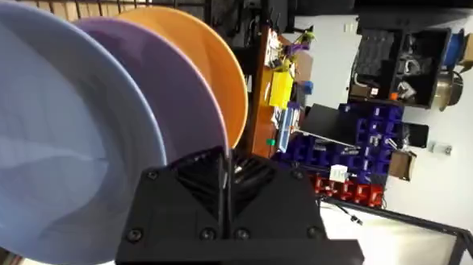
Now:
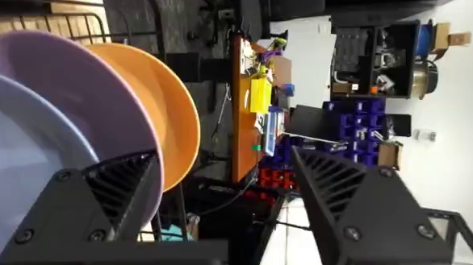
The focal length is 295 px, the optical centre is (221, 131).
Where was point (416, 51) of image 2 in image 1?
[443, 61]
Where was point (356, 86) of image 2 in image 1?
[375, 91]
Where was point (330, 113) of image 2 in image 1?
[346, 115]
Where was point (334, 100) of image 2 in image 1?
[351, 103]
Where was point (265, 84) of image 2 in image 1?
[287, 79]
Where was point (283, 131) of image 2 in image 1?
[298, 129]
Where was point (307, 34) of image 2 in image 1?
[331, 32]
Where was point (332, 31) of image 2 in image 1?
[358, 32]
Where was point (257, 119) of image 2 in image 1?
[274, 114]
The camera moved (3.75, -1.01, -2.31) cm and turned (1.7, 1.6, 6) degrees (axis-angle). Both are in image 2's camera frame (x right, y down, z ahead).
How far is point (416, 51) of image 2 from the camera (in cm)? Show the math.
In image 1: (443, 61)
Lens distortion: small
With the camera's turn undone = (443, 61) rotated by (-1.7, -1.6, -6) degrees = (421, 50)
Parallax in x = 421 - 416 = 5 px, too small to triangulate
Depth ≈ 349.1 cm
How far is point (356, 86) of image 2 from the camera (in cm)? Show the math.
In image 1: (375, 91)
Lens distortion: small
With the camera's turn undone = (375, 91) rotated by (-1.7, -1.6, -6) degrees = (360, 85)
Parallax in x = 360 - 356 = 4 px, too small to triangulate
Depth ≈ 372.2 cm
